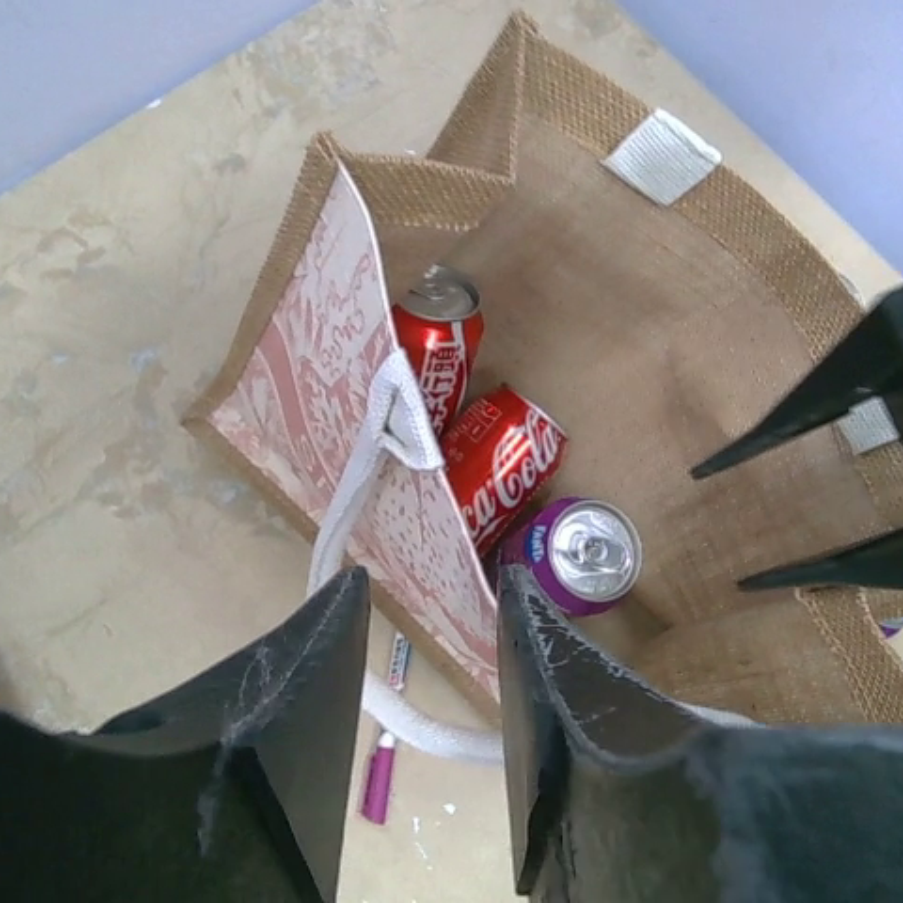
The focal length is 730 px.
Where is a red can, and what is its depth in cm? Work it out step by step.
Position in the image: (505, 446)
Edges: (450, 431), (529, 498)
Apparent span = √((529 − 450)² + (498 − 431)²) = 104 px
Actual span ≈ 6.2 cm
Depth = focal length × actual span / apparent span = 730 × 6.2 / 104 = 43.5 cm
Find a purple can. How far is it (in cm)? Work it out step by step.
Position in the image: (580, 546)
Edges: (537, 515), (627, 589)
Apparent span = √((627 − 537)² + (589 − 515)²) = 117 px
Actual span ≈ 6.2 cm
Depth = focal length × actual span / apparent span = 730 × 6.2 / 117 = 38.7 cm
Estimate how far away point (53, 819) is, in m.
0.038
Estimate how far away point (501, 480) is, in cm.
42.1
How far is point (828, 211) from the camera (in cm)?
69.5
